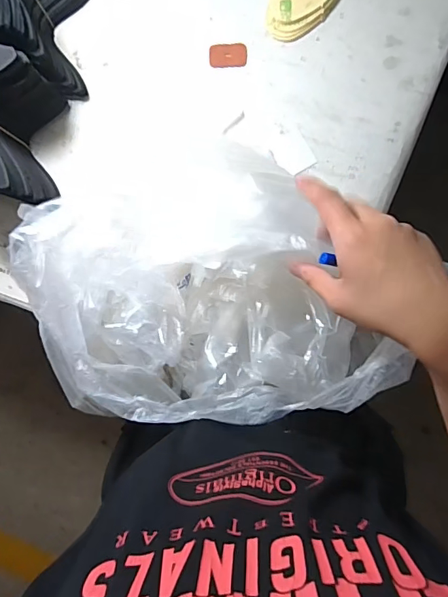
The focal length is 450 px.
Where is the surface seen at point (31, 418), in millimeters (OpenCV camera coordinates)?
(-692, 430, 1576)

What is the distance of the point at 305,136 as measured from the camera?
0.602 metres

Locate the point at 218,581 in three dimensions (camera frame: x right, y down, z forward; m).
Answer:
(-0.003, 0.157, 0.241)

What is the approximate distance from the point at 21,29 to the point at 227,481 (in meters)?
0.485

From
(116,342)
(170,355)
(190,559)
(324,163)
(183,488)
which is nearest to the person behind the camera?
(190,559)

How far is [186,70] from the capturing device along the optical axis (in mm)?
613

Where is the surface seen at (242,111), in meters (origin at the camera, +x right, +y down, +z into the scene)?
(0.025, -0.248, 0.604)

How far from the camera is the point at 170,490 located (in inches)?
13.02

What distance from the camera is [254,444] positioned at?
0.376m

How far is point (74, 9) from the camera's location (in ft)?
1.940

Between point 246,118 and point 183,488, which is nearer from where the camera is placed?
point 183,488

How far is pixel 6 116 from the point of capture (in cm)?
53.2

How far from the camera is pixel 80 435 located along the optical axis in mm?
1592

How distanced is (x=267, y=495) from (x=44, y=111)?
53.5 centimetres

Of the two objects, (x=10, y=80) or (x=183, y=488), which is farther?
(x=10, y=80)

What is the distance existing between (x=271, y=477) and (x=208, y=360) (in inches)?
5.53

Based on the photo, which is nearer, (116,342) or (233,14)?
(116,342)

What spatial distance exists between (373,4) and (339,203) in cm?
42.4

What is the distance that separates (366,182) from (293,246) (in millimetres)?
277

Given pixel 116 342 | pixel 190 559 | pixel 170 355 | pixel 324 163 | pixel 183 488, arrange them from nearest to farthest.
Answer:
pixel 190 559
pixel 183 488
pixel 170 355
pixel 116 342
pixel 324 163

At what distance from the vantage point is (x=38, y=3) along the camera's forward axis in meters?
0.555

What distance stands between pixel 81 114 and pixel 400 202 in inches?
43.29

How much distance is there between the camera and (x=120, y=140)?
24.01 inches
